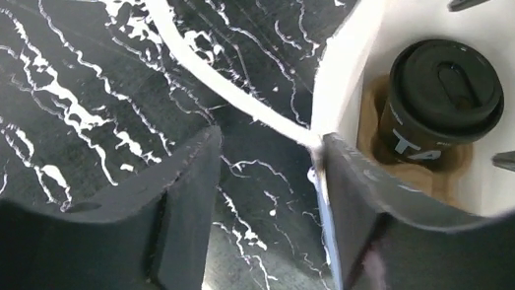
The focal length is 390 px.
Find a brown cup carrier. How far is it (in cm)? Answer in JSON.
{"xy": [438, 182], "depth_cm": 31.6}
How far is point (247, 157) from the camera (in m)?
0.393
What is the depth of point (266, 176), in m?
0.393
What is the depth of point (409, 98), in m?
0.283
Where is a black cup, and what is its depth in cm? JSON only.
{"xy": [445, 99], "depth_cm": 27.7}
